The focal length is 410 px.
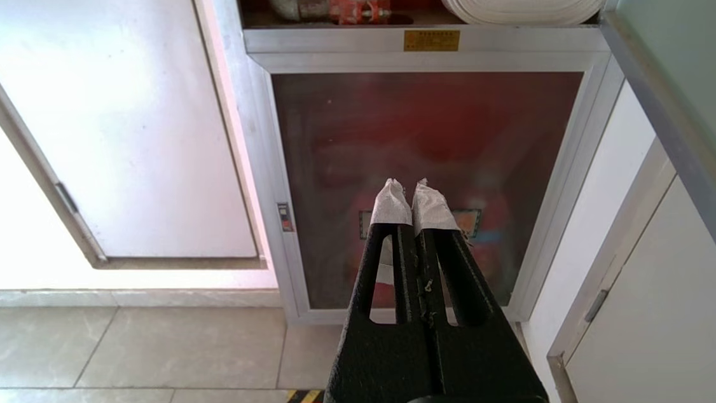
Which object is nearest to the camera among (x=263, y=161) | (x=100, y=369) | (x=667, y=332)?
(x=667, y=332)

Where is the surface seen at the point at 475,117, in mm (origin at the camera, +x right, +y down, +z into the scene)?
(216, -154, 751)

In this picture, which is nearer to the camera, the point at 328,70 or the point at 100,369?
the point at 328,70

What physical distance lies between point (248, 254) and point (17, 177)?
0.641m

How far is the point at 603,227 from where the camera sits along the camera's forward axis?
74.1 centimetres

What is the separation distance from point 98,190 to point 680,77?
4.331 ft

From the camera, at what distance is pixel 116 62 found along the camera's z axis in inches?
37.14

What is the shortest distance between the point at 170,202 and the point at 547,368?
1117 millimetres

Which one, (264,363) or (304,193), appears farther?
(264,363)

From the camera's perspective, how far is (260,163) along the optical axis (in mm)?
837

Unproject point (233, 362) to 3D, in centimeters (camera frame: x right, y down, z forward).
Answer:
(-39.0, 50.1, 127.2)

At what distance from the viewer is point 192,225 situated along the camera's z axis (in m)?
1.253

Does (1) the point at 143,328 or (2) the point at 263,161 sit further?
(1) the point at 143,328

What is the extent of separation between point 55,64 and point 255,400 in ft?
3.244

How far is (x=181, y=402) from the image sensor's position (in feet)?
3.844

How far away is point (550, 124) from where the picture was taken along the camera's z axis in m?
0.750

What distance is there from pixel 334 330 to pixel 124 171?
78.1 cm

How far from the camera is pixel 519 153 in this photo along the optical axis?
2.602 feet

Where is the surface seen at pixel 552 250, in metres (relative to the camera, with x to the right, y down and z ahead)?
(0.460, 0.116, 0.943)

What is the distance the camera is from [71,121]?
1041 mm

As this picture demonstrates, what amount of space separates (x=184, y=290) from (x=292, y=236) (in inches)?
25.66

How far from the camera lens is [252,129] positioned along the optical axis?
790 millimetres

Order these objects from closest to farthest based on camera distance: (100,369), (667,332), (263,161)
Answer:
(667,332) → (263,161) → (100,369)
